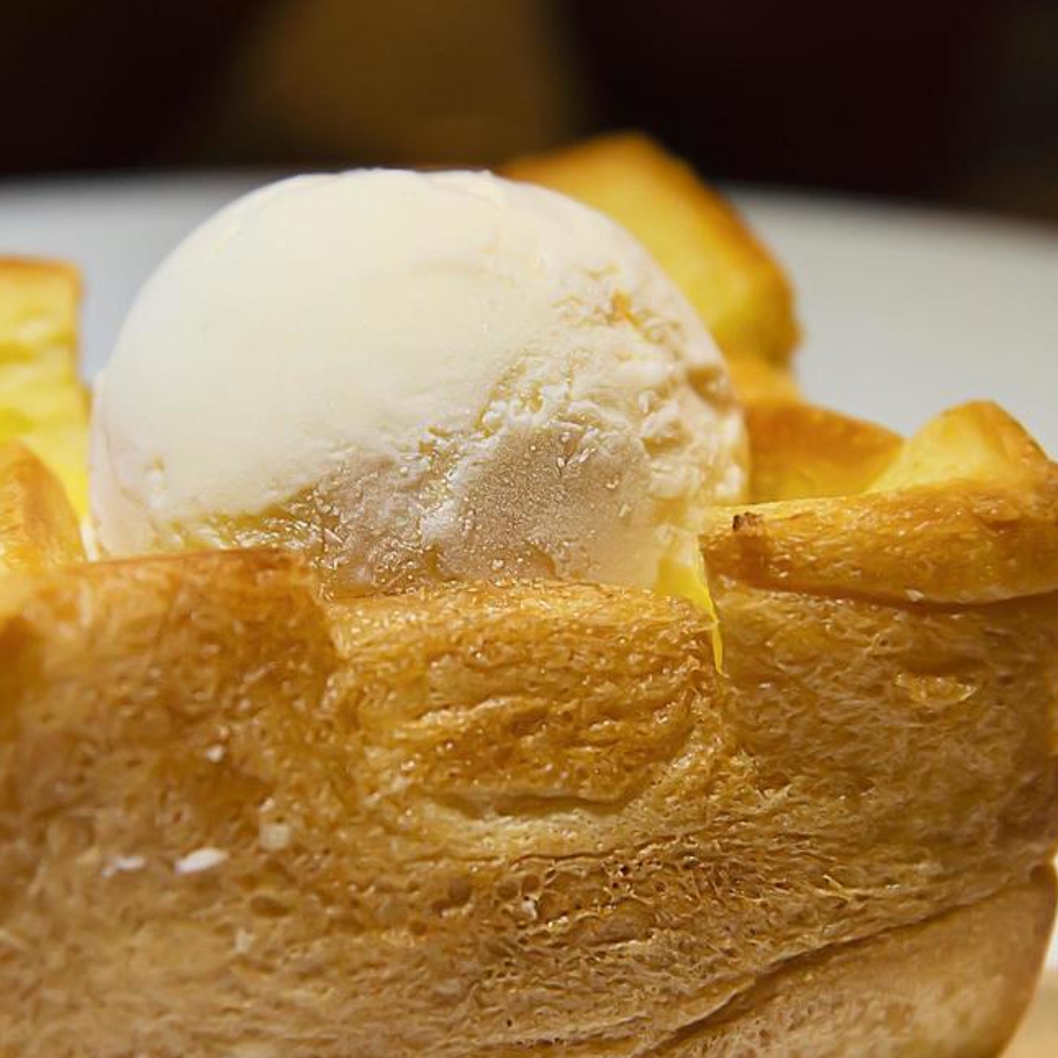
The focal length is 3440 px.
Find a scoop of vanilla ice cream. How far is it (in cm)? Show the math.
Pixel: (413, 392)
Edges: (100, 377), (736, 406)
Size in the image = √((736 − 100)² + (406 − 377)²) = 637 px
Actual size ≈ 5.6 cm
Distance from the camera = focal length × actual size ÷ size in the image = 3440 × 5.6 ÷ 637 = 30.2 cm
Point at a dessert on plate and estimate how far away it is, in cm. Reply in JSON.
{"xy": [330, 705], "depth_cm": 28.3}
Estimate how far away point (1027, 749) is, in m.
0.302
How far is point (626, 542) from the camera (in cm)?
30.9
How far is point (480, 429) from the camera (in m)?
0.300
